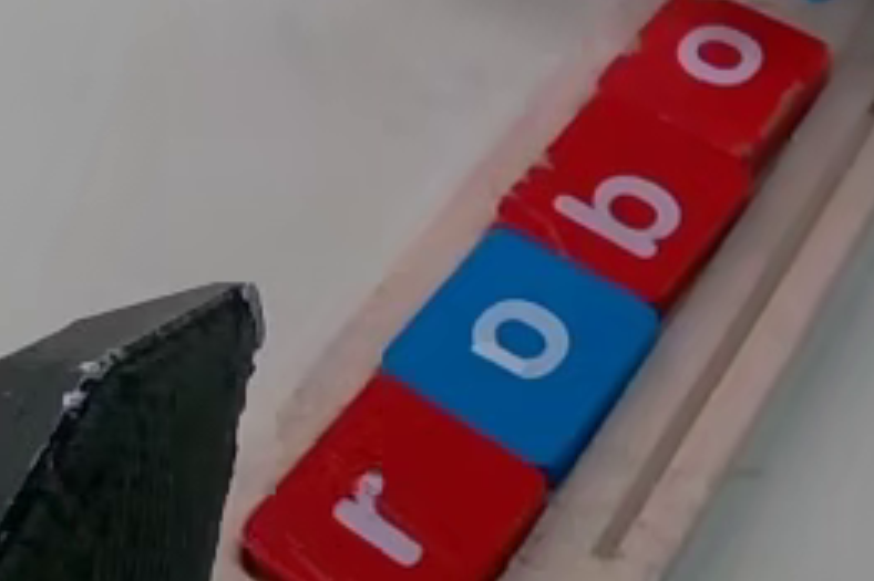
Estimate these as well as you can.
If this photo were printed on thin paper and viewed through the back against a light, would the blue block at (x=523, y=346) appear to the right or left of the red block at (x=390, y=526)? Left
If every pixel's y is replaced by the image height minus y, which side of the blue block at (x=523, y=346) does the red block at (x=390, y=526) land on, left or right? Left
